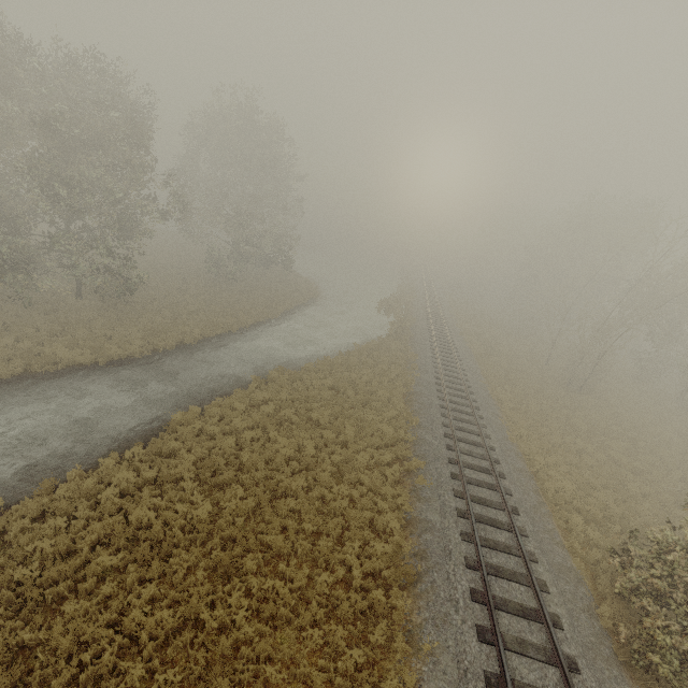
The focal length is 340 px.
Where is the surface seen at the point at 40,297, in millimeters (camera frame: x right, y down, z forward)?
(-20263, -3120, 22953)

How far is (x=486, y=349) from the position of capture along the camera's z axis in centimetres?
3322

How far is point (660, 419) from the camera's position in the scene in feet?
86.5

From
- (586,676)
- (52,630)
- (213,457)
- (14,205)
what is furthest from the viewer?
(14,205)

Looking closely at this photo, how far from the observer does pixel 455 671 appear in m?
8.09

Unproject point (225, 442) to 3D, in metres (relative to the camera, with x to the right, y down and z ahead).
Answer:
(-4.78, 3.96, 13.84)

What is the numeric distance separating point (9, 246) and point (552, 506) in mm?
29691

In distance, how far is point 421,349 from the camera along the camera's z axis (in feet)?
94.7

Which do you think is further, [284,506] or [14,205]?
[14,205]

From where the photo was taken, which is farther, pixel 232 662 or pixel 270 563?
pixel 270 563

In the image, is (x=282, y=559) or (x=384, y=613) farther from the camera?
(x=282, y=559)

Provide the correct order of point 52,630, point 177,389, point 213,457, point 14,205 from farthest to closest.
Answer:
1. point 14,205
2. point 177,389
3. point 213,457
4. point 52,630

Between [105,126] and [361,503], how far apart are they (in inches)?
963

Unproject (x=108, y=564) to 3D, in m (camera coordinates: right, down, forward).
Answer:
(-6.13, 5.74, 8.94)

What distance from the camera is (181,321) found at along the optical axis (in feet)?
78.6

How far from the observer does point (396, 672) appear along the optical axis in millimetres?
8125

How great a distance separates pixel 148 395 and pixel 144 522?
307 inches

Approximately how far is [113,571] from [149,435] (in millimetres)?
5665

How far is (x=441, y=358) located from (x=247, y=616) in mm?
21889

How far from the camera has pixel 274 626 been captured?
28.4 feet

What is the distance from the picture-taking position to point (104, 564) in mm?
8969

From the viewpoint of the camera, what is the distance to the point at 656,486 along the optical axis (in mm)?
17328
